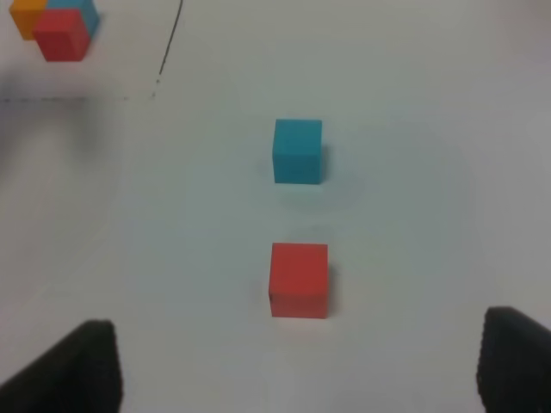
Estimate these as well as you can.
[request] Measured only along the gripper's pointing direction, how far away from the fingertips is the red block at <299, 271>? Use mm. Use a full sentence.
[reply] The remaining forward travel before the fingers are even with the red block at <299, 271> is 217 millimetres.
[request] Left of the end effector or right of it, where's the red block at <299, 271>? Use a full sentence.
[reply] Compared with the jaws, the red block at <299, 271> is off to the right.
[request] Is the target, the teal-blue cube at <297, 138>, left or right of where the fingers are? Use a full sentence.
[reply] Relative to the gripper, the teal-blue cube at <297, 138> is on the right.
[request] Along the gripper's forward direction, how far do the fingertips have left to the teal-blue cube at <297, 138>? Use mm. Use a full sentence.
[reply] The along-axis distance from the fingertips to the teal-blue cube at <297, 138> works out to 328 millimetres.
